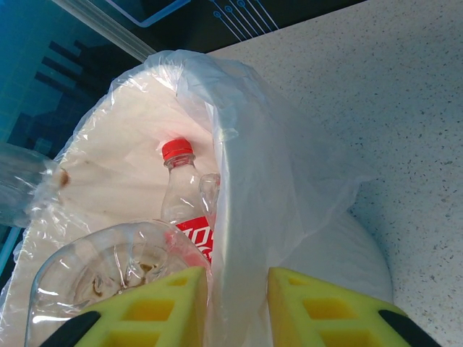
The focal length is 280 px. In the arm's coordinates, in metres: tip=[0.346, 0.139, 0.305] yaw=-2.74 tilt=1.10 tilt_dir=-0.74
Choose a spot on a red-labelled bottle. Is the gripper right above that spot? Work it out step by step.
Red-labelled bottle: pixel (181, 210)
Where the gripper would land: (236, 281)
Error right in the picture ≈ -0.136 m
Error up in the picture ≈ 0.084 m
Picture right, in the arm's axes = (cos(yaw), sin(yaw)) = (cos(-2.74), sin(-2.74)) = (-0.920, -0.391)
Picture up, in the arm's axes = (-sin(yaw), cos(yaw)) = (0.391, -0.920)
Move = error right × picture right + error up × picture up = -0.136 × (-0.920, -0.391) + 0.084 × (0.391, -0.920) = (0.158, -0.024) m
New position = tip + move = (0.346, 0.139) + (0.158, -0.024) = (0.504, 0.115) m
Length of the move = √(0.158² + (-0.024)²) = 0.160 m
Lined up (within 0.02 m)? 0.160 ≥ 0.02, so no
